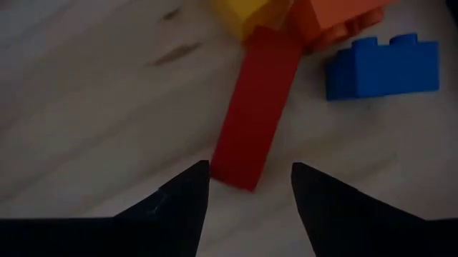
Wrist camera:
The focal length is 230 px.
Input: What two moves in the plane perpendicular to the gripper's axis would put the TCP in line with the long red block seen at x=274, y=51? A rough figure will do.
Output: 0.01m right; 0.05m up
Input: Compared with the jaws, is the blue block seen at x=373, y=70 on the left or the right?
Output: right
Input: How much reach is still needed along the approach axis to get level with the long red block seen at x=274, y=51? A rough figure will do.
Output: around 0.02m
